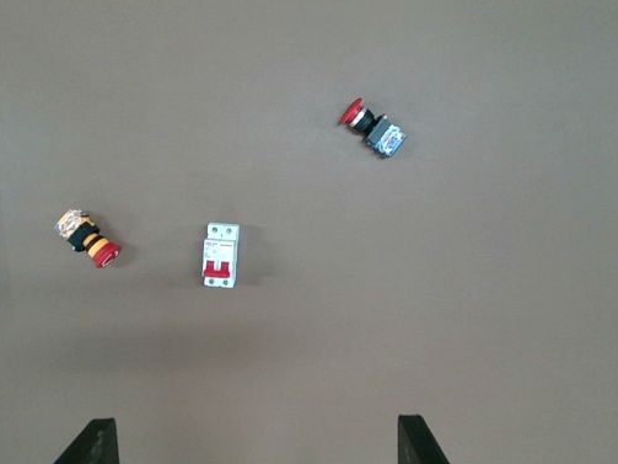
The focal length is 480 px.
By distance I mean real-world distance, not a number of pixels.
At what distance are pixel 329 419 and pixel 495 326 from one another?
26.0 cm

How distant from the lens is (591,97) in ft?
2.068

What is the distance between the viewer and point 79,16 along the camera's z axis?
58.5cm

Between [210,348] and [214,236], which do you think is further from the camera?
[210,348]

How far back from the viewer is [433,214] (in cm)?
63.3

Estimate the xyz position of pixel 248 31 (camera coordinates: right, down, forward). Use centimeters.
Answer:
(-7.6, -25.0, 59.9)

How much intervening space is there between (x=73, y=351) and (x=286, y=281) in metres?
0.305

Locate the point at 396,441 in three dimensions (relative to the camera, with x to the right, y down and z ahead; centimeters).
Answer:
(12.2, 29.3, 65.9)

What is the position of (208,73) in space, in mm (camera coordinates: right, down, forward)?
(-127, -199, 601)

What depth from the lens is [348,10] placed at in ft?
1.981

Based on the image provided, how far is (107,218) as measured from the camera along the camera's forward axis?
60.9 centimetres

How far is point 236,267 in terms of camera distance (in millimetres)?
624

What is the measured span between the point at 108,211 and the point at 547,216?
1.891 ft

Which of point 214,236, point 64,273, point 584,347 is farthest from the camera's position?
point 584,347

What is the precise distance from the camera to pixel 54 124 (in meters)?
0.595

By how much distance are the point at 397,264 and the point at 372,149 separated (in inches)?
6.03

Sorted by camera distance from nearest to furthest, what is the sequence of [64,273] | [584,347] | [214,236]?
[214,236] → [64,273] → [584,347]

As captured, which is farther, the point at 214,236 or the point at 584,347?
the point at 584,347

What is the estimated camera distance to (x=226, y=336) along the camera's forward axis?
63.2cm

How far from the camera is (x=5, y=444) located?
627mm

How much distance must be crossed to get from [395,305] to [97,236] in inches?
15.59

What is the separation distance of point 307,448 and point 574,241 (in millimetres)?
459

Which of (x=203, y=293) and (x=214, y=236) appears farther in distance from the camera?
(x=203, y=293)
